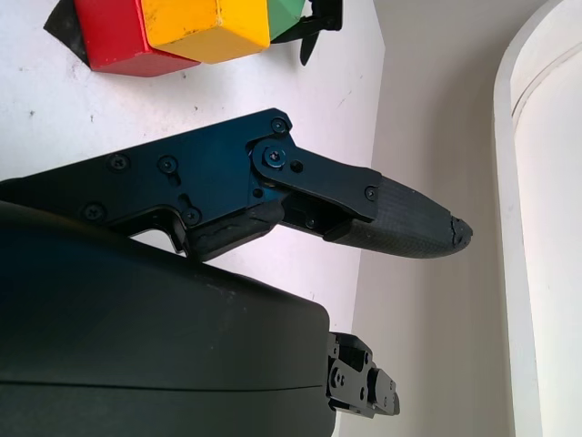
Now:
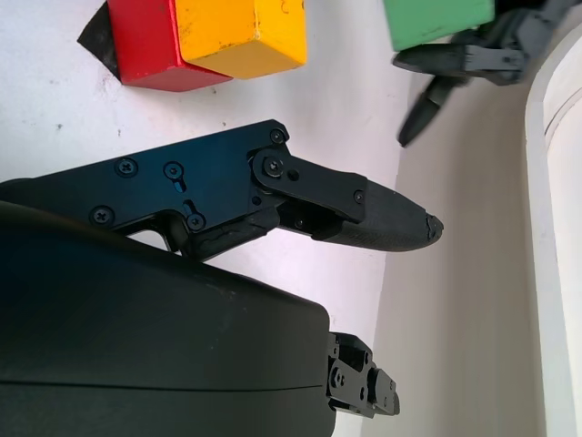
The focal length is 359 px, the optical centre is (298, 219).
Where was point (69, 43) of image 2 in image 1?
[35, 30]
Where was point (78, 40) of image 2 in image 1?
[44, 27]
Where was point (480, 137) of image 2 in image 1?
[453, 115]
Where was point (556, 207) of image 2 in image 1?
[524, 181]
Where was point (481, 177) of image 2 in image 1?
[454, 155]
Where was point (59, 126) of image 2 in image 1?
[31, 112]
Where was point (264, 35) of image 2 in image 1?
[226, 21]
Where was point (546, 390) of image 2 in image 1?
[511, 350]
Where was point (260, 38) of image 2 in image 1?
[223, 24]
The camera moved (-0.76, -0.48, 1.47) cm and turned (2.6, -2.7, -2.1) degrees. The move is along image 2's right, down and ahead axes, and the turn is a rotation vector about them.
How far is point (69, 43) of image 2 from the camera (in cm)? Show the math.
In image 1: (35, 30)
Lens distortion: small
With the camera's turn undone = (35, 30) rotated by (-2.6, 2.7, 2.1) degrees = (72, 47)
Disparity in y = 47 − 43 = 4 px, too small to triangulate
Estimated depth ≈ 17.6 cm
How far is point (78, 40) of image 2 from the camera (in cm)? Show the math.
In image 1: (44, 27)
Lens distortion: small
With the camera's turn undone = (44, 27) rotated by (-2.6, 2.7, 2.1) degrees = (80, 45)
Disparity in y = 45 − 40 = 5 px, too small to triangulate
Estimated depth ≈ 18.0 cm
